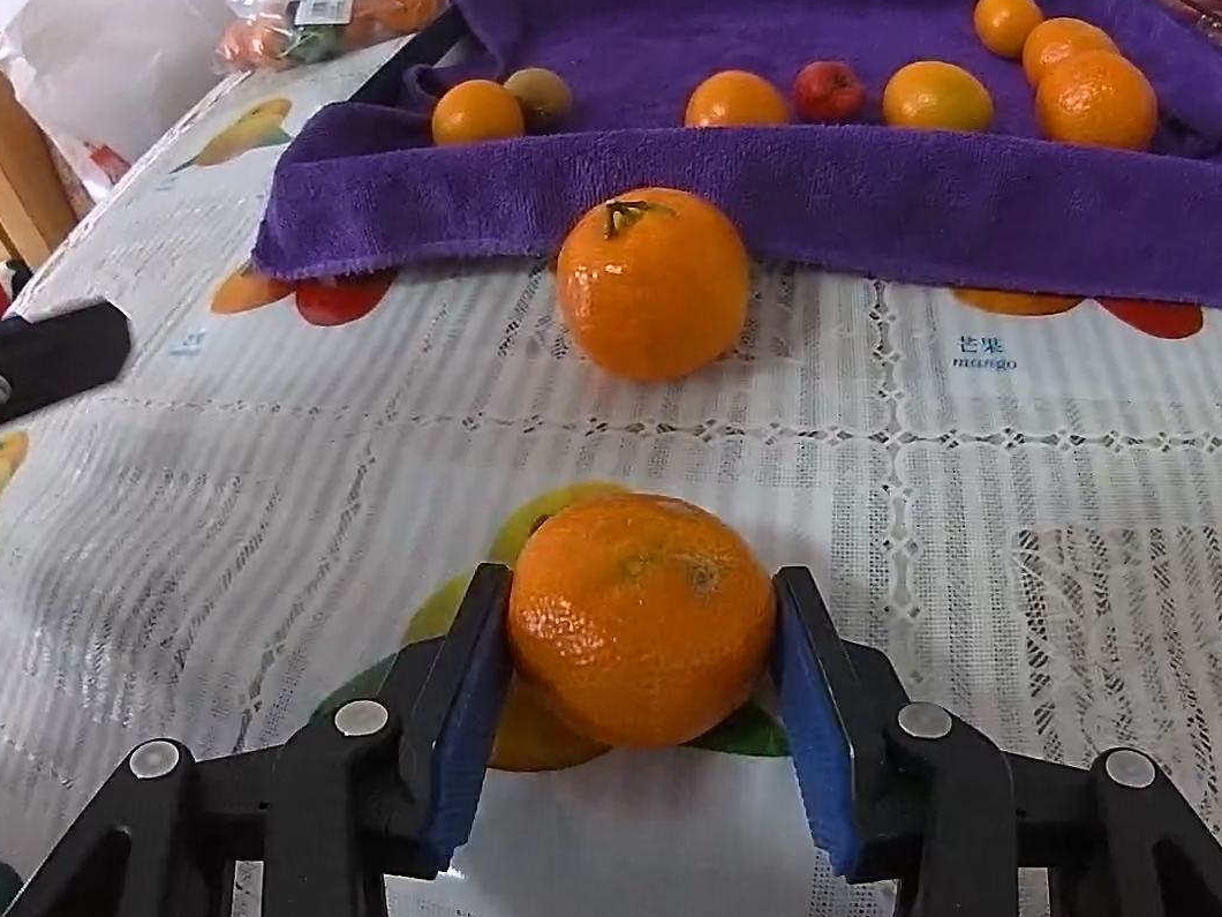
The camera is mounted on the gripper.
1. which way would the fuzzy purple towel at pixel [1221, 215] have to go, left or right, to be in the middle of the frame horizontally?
left
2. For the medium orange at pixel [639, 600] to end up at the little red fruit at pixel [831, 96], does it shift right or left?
right
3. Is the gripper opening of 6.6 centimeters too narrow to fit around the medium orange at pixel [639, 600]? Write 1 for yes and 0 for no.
0
